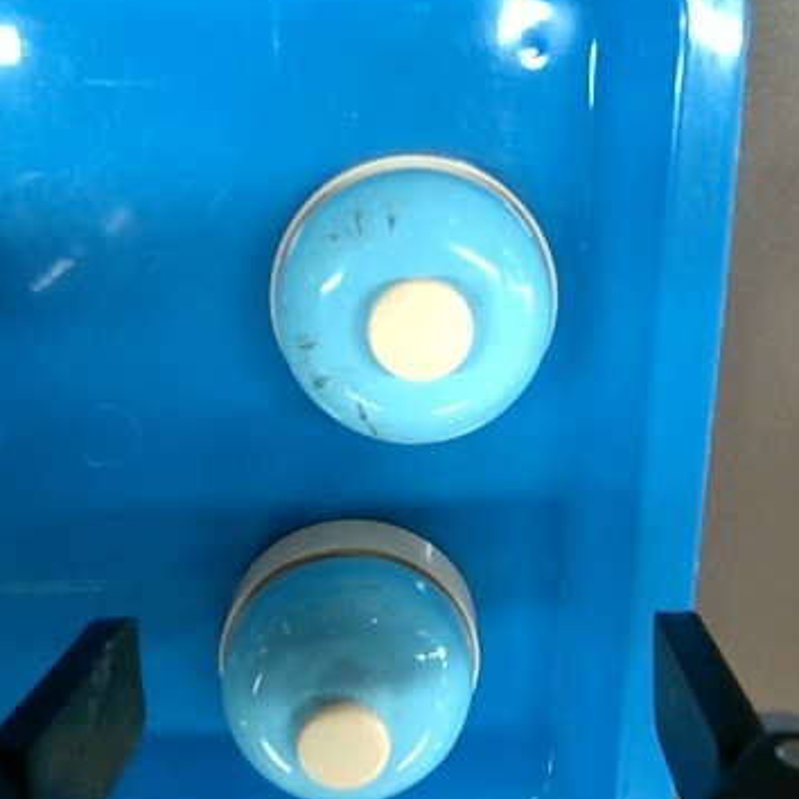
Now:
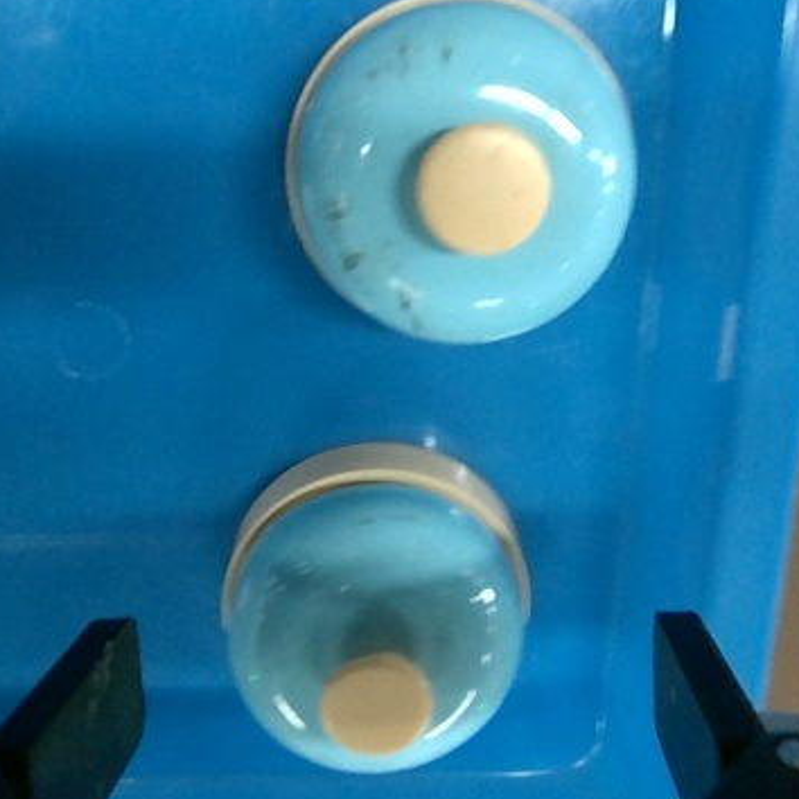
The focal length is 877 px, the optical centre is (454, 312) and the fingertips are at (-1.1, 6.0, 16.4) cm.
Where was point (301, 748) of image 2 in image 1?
[283, 782]
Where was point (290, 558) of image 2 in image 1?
[274, 620]
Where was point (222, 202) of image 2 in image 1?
[221, 322]
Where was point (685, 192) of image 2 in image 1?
[601, 303]
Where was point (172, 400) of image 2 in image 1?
[178, 484]
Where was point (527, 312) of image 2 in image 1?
[464, 420]
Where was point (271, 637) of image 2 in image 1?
[259, 687]
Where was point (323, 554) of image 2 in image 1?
[302, 616]
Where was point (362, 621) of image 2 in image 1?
[333, 674]
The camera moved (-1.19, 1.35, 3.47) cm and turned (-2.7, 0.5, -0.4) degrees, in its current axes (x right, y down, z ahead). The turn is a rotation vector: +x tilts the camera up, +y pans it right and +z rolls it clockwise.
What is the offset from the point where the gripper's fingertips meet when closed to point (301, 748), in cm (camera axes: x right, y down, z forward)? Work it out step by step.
Same point in image 1: (283, 782)
Lens distortion: small
With the camera's turn undone = (283, 782) rotated by (2.7, -0.5, 0.4) degrees = (276, 730)
Parallax in x = 276 - 301 = -25 px
Pixels from centre = 276 - 454 = -178 px
Depth = (focal length * move right - pixels from centre * move ahead) / parallax = (877 * (-1.19) - (-178) * 3.47) / (-25) = (-1043.63 - (-617.66)) / (-25) = -425.97 / (-25) = 17.0 cm
Right of the camera = (x - centre x) * depth / focal length = (301 - 454) * 17.0 / 877 = -3.0 cm
Down from the camera = (y - centre y) * depth / focal length = (748 - 312) * 17.0 / 877 = 8.5 cm
From the fingertips = (right, down, depth) - fingertips = (-3.0, 8.5, 17.0) - (-1.1, 6.0, 16.4) = (-1.9, 2.5, 0.6) cm
If I closed now, would that point be between the fingertips? no
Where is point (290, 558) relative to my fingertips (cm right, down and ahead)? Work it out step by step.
Same point in image 1: (274, 620)
Lens distortion: small
With the camera's turn undone = (274, 620) rotated by (2.7, -0.5, 0.4) degrees = (267, 574)
Parallax in x = 267 - 290 = -23 px
Pixels from centre = 267 - 454 = -187 px
Depth = (focal length * move right - pixels from centre * move ahead) / parallax = (877 * (-1.19) - (-187) * 3.47) / (-23) = (-1043.63 - (-648.89)) / (-23) = -394.74 / (-23) = 17.2 cm
Right of the camera = (x - centre x) * depth / focal length = (290 - 454) * 17.2 / 877 = -3.2 cm
Down from the camera = (y - centre y) * depth / focal length = (558 - 312) * 17.2 / 877 = 4.8 cm
From the fingertips = (right, down, depth) - fingertips = (-3.2, 4.8, 17.2) - (-1.1, 6.0, 16.4) = (-2.1, -1.2, 0.8) cm
If I closed now, would that point be between the fingertips? maybe
